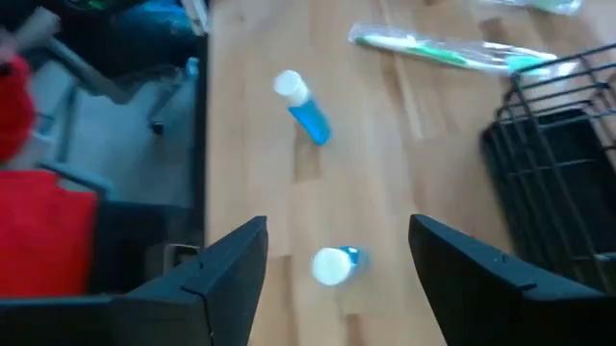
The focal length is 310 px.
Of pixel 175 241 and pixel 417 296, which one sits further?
pixel 175 241

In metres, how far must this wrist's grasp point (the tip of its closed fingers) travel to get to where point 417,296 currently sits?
0.184

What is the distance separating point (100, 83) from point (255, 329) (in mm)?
1039

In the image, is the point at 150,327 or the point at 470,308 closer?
the point at 150,327

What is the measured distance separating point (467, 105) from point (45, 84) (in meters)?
2.418

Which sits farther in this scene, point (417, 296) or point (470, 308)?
point (417, 296)

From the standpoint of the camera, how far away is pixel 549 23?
0.962 feet

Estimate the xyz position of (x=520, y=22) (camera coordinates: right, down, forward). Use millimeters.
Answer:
(202, -147, 302)

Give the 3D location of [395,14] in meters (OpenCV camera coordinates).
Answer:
(0.091, -0.177, 0.348)

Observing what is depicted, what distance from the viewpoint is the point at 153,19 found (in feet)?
2.988

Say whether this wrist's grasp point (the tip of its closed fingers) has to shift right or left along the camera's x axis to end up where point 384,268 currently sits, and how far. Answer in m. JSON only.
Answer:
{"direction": "right", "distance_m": 0.050}

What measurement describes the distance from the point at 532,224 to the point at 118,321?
28.1 cm

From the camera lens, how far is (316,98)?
13.54 inches

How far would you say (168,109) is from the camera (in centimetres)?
150.8

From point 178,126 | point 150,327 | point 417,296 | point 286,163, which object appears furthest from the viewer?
point 178,126

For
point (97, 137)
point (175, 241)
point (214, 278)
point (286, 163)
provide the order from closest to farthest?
point (214, 278) → point (175, 241) → point (286, 163) → point (97, 137)

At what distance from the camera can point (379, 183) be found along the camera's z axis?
0.294 m

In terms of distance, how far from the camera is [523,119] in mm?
263

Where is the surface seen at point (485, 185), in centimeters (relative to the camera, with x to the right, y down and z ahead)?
(14.7, 1.1, 26.6)

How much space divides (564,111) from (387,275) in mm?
205

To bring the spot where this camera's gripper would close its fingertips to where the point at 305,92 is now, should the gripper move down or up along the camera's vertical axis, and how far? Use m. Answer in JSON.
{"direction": "up", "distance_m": 0.085}

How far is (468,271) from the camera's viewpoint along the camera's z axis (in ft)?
0.236

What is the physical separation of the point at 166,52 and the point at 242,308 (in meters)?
1.050

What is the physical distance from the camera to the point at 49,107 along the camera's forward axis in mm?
1784

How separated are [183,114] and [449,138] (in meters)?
1.417

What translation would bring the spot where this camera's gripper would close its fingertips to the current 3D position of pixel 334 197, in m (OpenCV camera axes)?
(0.009, 0.006, 0.193)

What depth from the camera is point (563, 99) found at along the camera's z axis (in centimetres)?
26.8
